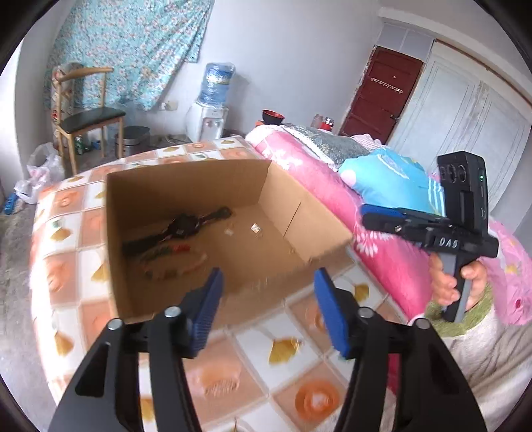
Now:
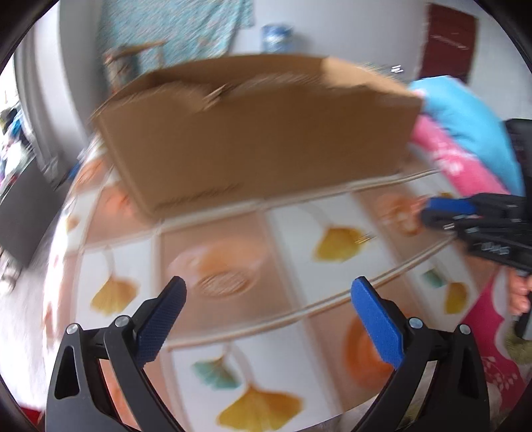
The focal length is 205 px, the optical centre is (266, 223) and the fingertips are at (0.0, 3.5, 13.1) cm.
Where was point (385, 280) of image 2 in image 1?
[313, 367]
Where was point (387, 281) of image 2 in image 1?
[315, 367]
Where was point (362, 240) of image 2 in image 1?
[297, 344]
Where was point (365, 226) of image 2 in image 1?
[297, 335]
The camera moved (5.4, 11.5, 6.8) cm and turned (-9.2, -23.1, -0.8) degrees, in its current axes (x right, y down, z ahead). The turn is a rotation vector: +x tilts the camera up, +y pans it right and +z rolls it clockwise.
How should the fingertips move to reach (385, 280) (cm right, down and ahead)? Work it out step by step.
Match in image 1: (313, 367)
Lens distortion: too large to triangulate
Depth ≈ 13.9 cm
Right of the camera ≈ 9.5 cm
Down from the camera ≈ 4.6 cm
Offset = (right, down, depth) - fingertips = (9.5, 4.6, 13.9) - (0.0, 3.5, 13.1) = (9.5, 1.1, 0.8) cm
Between the fingers? no
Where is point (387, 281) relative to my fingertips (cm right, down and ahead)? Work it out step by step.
Match in image 1: (315, 367)
Lens distortion: too large to triangulate
Depth ≈ 13.8 cm
Right of the camera ≈ 9.7 cm
Down from the camera ≈ 4.6 cm
Offset = (right, down, depth) - fingertips = (9.7, 4.6, 13.8) - (0.0, 3.5, 13.1) = (9.7, 1.1, 0.7) cm
Between the fingers? no
